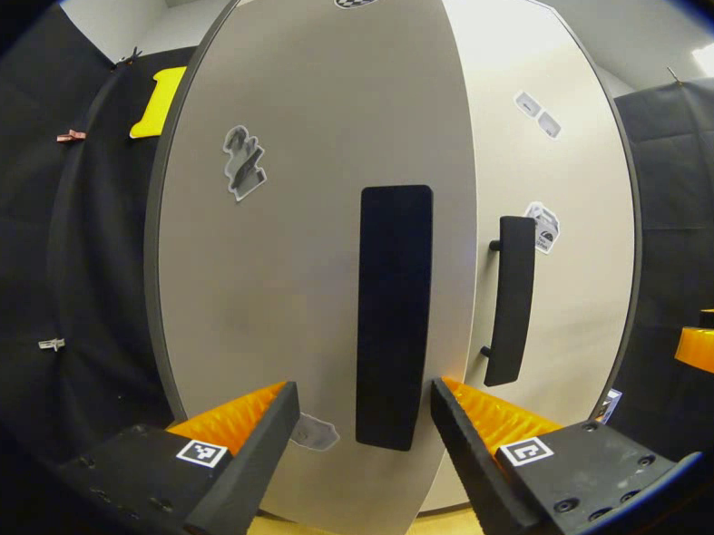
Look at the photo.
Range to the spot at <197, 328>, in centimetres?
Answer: The spot at <197, 328> sits about 19.3 centimetres away.
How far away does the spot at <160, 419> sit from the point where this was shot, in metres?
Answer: 0.661 metres, roughly.
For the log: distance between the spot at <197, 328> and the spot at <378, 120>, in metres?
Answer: Straight line: 0.203 metres.
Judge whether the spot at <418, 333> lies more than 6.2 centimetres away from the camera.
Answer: yes
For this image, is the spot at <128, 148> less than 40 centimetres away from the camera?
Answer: no
